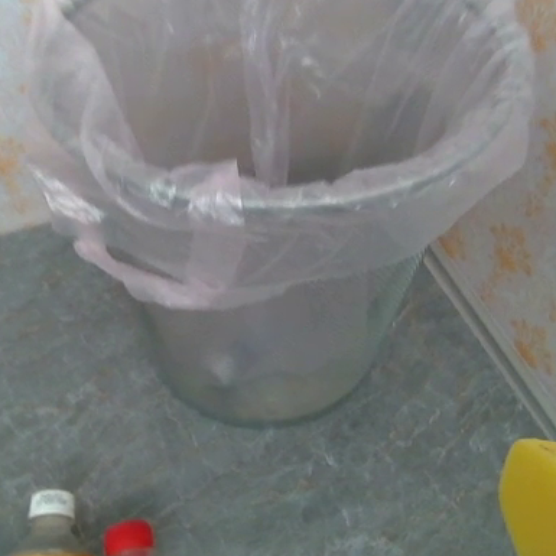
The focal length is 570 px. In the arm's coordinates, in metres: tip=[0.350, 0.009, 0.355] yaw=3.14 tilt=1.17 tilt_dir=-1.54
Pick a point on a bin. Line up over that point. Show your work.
Bin: at (257, 345)
Spot straight below the gripper: below the image
Offset right in the image ≈ 0.009 m
Offset up in the image ≈ 0.149 m
Image right, in the arm's axes = (cos(yaw), sin(yaw)) = (cos(3.14), sin(3.14)) = (-1.000, 0.002)
Image up, in the arm's axes = (-sin(yaw), cos(yaw)) = (-0.002, -1.000)
Move = offset right × image right + offset up × image up = 0.009 × (-1.000, 0.002) + 0.149 × (-0.002, -1.000) = (-0.009, -0.149) m
New position = tip + move = (0.350, 0.009) + (-0.009, -0.149) = (0.341, -0.140) m
Length of the move = √((-0.009)² + (-0.149)²) = 0.149 m
Already lined up (within 0.02 m)? 0.149 ≥ 0.02, so no
